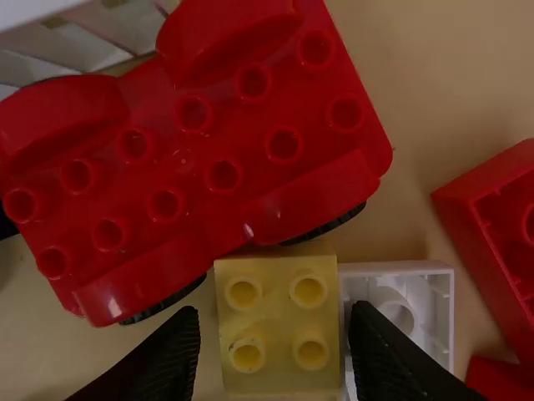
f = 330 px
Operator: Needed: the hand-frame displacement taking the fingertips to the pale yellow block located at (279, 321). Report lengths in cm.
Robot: Go 0cm right, 1cm up and 1cm back.
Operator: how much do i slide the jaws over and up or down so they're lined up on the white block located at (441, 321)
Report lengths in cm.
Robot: Go 5cm right and 0cm down.
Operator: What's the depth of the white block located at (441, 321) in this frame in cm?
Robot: That's 10cm.
